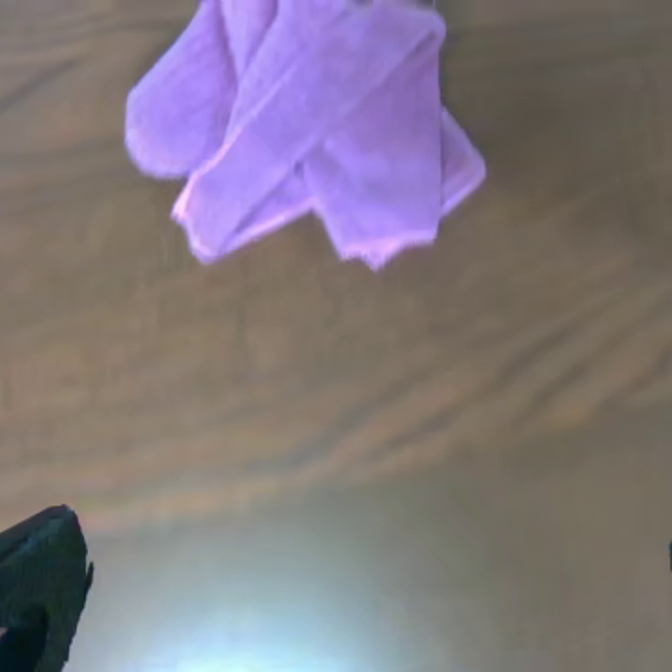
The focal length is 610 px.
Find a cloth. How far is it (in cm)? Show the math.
Location: (288, 112)
Endpoints: (126, 134), (465, 134)
Span in pixels = 465 − 126 = 339 px
Actual span ≈ 18.6 cm
Depth = focal length × actual span / span in pixels = 610 × 18.6 / 339 = 33.5 cm
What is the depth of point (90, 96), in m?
0.36
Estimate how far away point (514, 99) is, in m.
0.34
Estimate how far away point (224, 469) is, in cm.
32.4
